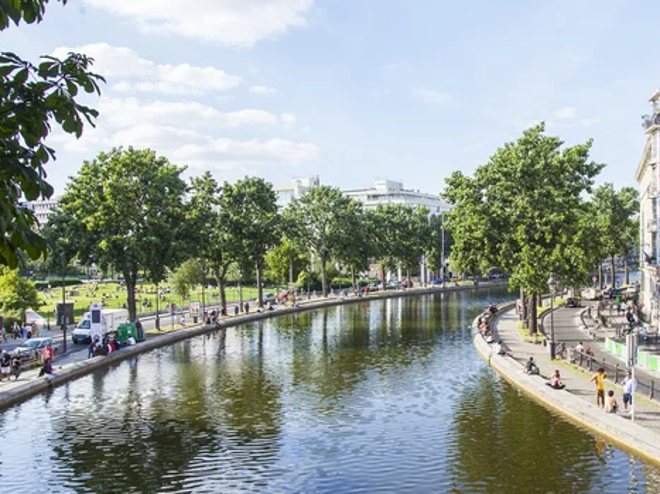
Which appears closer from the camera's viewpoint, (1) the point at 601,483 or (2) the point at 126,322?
(1) the point at 601,483

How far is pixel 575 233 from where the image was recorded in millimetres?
56094

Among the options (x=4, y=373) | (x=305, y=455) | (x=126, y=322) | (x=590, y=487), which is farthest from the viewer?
(x=126, y=322)

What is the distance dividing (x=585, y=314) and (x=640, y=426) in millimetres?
52211

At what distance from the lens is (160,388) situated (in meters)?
38.4

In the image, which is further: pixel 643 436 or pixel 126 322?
pixel 126 322

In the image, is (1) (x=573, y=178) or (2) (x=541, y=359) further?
(1) (x=573, y=178)

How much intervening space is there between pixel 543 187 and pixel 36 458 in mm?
44105

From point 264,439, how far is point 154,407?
349 inches

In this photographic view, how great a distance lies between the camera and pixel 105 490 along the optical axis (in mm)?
21538

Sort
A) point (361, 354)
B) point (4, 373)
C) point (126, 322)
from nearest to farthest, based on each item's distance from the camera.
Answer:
point (4, 373) → point (361, 354) → point (126, 322)

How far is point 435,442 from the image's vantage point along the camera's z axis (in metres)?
25.8

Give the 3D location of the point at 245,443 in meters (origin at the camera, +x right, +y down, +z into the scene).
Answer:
(-3.24, 7.56, 26.41)

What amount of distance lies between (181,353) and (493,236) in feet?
88.7

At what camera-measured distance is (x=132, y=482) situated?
22.3m

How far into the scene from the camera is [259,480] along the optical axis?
2188 cm

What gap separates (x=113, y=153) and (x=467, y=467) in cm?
4856

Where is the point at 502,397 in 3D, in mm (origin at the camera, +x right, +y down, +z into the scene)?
(8621, 7527, 33874)

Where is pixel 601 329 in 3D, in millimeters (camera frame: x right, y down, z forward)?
(24376, 7420, 60611)

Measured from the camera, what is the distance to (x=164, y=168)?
64688mm

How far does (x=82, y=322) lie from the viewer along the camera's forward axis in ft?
191

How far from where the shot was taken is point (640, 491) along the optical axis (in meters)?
19.8

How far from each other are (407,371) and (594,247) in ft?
83.9
